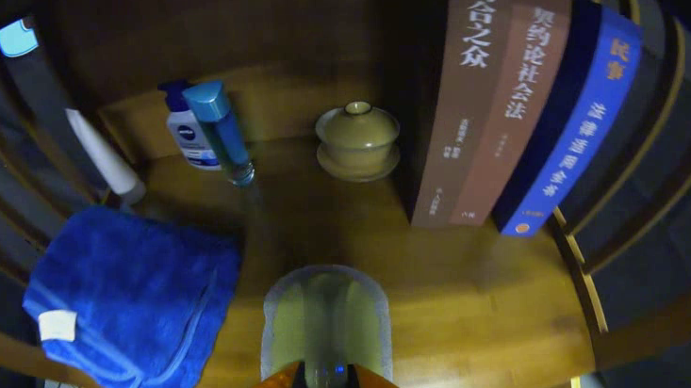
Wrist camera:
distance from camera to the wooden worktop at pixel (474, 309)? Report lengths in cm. 22.3 cm
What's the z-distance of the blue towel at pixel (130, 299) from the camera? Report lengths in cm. 17.4 cm
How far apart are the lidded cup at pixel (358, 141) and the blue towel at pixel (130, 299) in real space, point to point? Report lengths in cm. 24.3 cm
